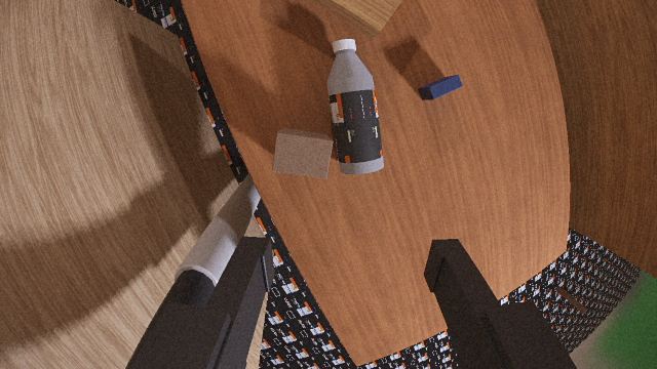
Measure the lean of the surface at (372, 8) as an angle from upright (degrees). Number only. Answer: 90
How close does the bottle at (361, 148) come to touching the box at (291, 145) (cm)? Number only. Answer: 0.9
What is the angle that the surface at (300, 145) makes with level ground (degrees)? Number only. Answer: 0
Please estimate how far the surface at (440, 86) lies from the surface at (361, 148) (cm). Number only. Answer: 14.9
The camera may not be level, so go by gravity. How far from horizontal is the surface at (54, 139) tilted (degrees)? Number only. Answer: 90
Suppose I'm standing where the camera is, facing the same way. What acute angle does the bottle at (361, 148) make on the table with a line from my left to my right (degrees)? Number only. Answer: 81
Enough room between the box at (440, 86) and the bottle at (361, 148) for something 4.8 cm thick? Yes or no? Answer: yes
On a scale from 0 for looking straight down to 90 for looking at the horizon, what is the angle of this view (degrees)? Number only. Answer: 16
